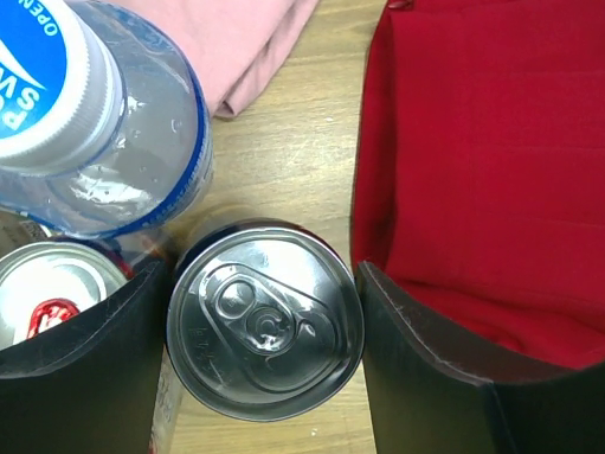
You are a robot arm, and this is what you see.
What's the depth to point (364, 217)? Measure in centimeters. About 28.5 cm.
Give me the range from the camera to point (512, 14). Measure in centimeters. About 26.6 cm.
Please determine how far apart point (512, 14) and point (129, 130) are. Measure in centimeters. About 25.2 cm.
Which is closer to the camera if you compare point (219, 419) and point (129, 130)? Point (129, 130).
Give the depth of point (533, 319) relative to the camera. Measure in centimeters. About 27.8 cm.
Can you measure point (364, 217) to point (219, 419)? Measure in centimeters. About 15.1 cm.
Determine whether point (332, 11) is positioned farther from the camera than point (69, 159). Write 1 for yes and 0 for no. 1
